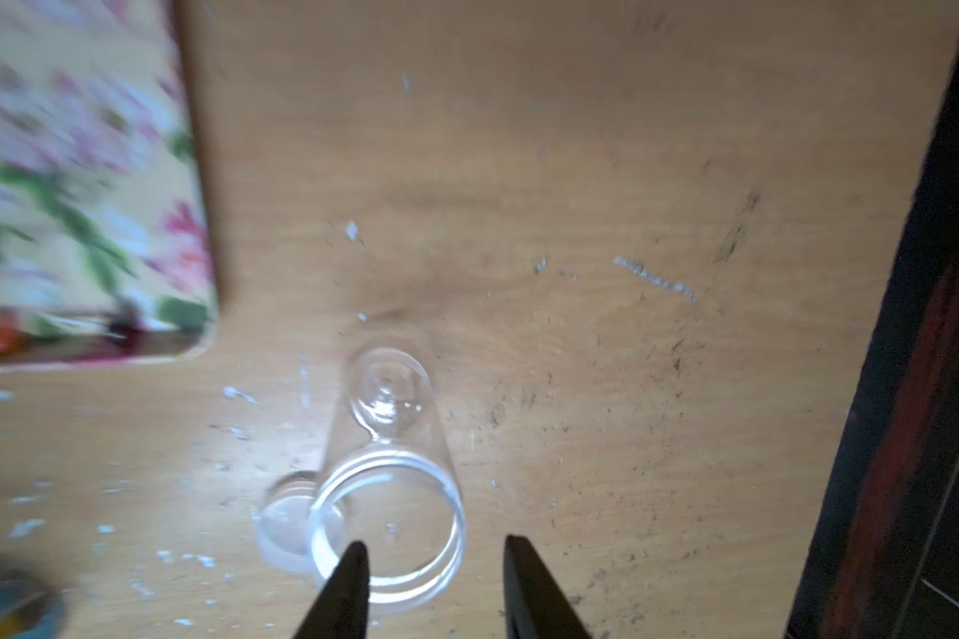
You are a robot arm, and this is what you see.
The Euclidean distance from the gripper fingertips to the flowered tray at (40,260) is 23.5 cm.
